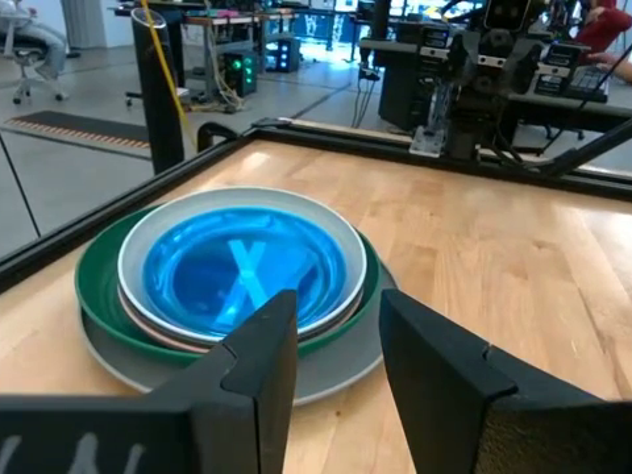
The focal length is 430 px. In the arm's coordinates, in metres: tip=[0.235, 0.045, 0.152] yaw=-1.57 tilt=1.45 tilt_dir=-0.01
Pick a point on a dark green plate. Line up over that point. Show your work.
Dark green plate: at (92, 283)
Going straight down, the gripper lands: below the picture
Error right in the picture ≈ -0.167 m
Error up in the picture ≈ 0.194 m
Picture right, in the arm's axes = (cos(yaw), sin(yaw)) = (cos(-1.57), sin(-1.57)) = (0.001, -1.000)
Picture up, in the arm's axes = (-sin(yaw), cos(yaw)) = (1.000, 0.001)
Move = error right · picture right + error up · picture up = -0.167 · (0.001, -1.000) + 0.194 · (1.000, 0.001) = (0.194, 0.167) m
Target = tip + move = (0.235, 0.045) + (0.194, 0.167) = (0.429, 0.212) m
Length of the move = √(0.194² + 0.167²) = 0.256 m
Lined up already (within 0.02 m)? 0.256 ≥ 0.02, so no
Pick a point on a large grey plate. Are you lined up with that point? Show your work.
Large grey plate: at (132, 365)
Going straight down, the gripper lands: below the picture
Error right in the picture ≈ -0.113 m
Error up in the picture ≈ 0.126 m
Picture right, in the arm's axes = (cos(yaw), sin(yaw)) = (cos(-1.57), sin(-1.57)) = (0.001, -1.000)
Picture up, in the arm's axes = (-sin(yaw), cos(yaw)) = (1.000, 0.001)
Move = error right · picture right + error up · picture up = -0.113 · (0.001, -1.000) + 0.126 · (1.000, 0.001) = (0.126, 0.113) m
Target = tip + move = (0.235, 0.045) + (0.126, 0.113) = (0.361, 0.158) m
Length of the move = √(0.126² + 0.113²) = 0.169 m
Lined up (within 0.02 m)? 0.169 ≥ 0.02, so no
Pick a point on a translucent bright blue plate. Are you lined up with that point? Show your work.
Translucent bright blue plate: at (217, 270)
Going straight down, the gripper lands: below the picture
Error right in the picture ≈ -0.070 m
Error up in the picture ≈ 0.211 m
Picture right, in the arm's axes = (cos(yaw), sin(yaw)) = (cos(-1.57), sin(-1.57)) = (0.001, -1.000)
Picture up, in the arm's axes = (-sin(yaw), cos(yaw)) = (1.000, 0.001)
Move = error right · picture right + error up · picture up = -0.070 · (0.001, -1.000) + 0.211 · (1.000, 0.001) = (0.211, 0.070) m
Target = tip + move = (0.235, 0.045) + (0.211, 0.070) = (0.446, 0.115) m
Length of the move = √(0.211² + 0.070²) = 0.222 m
Lined up (within 0.02 m)? 0.222 ≥ 0.02, so no
